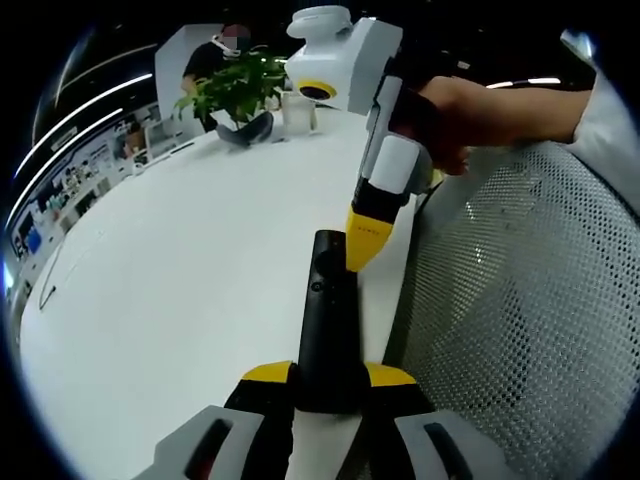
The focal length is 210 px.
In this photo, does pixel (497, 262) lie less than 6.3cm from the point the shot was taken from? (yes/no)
no
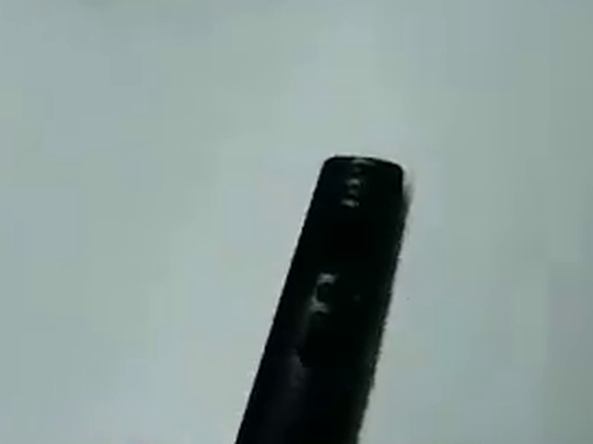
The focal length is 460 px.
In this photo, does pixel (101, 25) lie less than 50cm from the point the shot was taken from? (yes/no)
yes
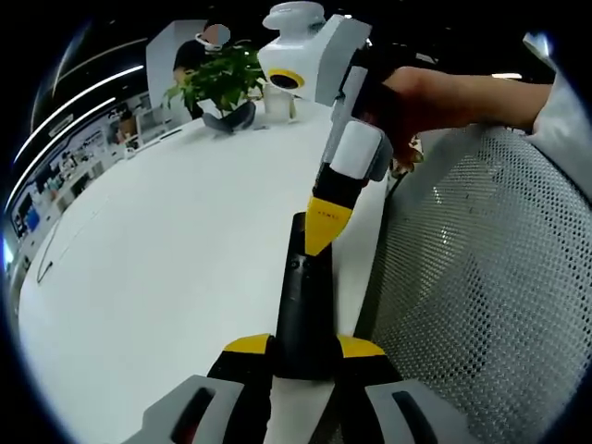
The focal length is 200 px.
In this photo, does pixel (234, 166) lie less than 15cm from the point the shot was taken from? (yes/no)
no
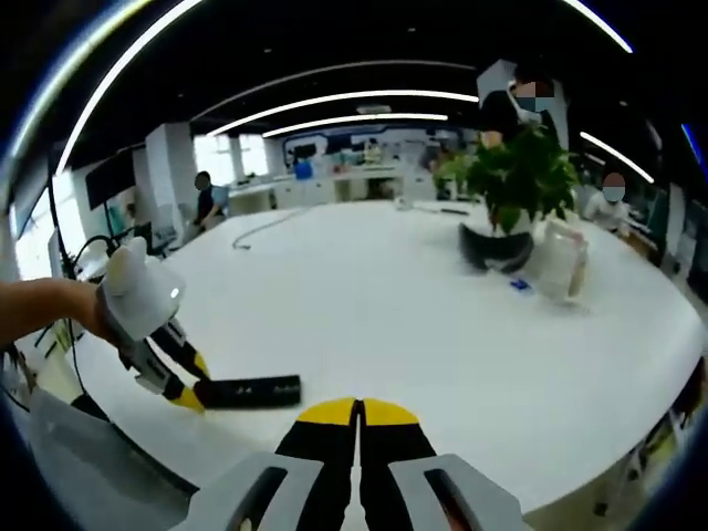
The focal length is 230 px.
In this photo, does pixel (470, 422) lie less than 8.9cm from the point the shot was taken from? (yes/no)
no
